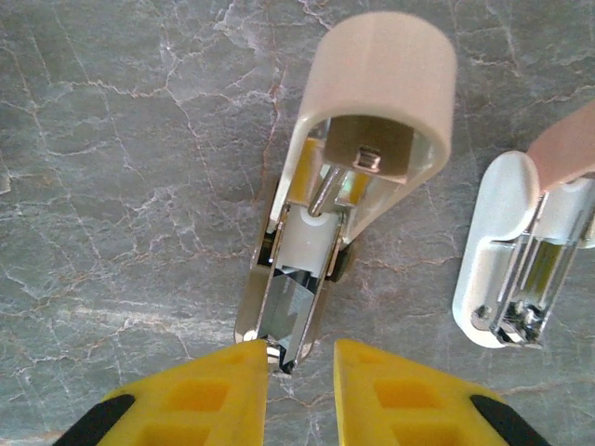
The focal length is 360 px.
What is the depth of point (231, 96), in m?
0.109
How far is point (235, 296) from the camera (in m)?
0.125
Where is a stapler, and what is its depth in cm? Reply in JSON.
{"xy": [534, 211], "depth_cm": 9.3}
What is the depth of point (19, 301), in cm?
12.3
